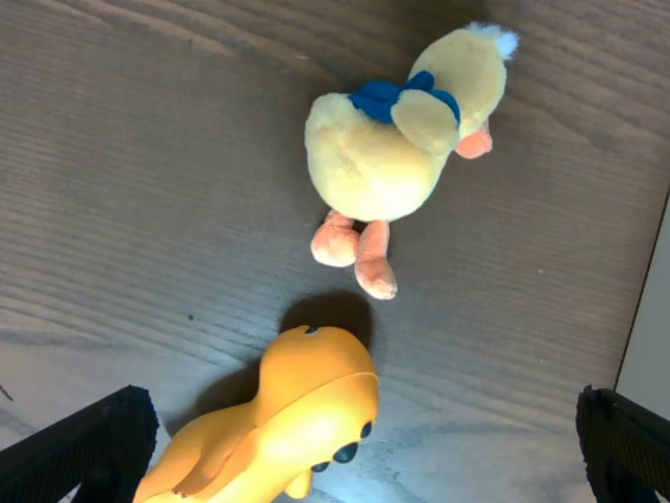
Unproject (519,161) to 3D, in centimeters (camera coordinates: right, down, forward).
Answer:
(11.3, -5.5, 27.0)

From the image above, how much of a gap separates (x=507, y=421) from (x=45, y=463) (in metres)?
0.27

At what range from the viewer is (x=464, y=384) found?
27.5 cm

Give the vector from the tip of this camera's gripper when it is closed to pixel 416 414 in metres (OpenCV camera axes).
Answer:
(0.046, 0.066, 0.181)

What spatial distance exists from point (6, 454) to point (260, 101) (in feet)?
0.76

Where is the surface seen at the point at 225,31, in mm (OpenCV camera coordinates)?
(-63, -128, 266)

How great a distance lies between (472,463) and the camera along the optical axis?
277mm

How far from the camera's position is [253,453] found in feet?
0.69

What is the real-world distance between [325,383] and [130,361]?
131 millimetres

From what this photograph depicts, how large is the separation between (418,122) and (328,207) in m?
0.09

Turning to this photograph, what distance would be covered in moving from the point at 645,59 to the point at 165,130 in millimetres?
294

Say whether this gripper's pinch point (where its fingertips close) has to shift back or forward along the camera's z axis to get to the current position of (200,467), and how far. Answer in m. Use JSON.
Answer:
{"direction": "forward", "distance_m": 0.110}

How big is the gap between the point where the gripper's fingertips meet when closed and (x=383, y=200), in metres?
0.13

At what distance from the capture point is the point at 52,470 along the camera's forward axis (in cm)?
7.1

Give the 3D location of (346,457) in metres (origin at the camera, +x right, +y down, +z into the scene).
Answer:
(0.006, 0.098, 0.216)

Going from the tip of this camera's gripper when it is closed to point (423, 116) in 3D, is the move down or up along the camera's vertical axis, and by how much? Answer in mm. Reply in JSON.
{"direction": "up", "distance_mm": 91}

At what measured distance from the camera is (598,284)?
0.895 ft

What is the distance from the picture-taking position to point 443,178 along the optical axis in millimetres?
270

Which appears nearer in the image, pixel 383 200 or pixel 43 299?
pixel 383 200

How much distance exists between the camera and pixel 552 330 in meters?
0.27

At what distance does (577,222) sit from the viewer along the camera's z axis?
0.890 ft

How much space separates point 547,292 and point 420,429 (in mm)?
116

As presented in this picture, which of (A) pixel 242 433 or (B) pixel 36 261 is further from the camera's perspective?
(B) pixel 36 261

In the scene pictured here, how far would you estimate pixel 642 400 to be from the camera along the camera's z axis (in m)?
0.25
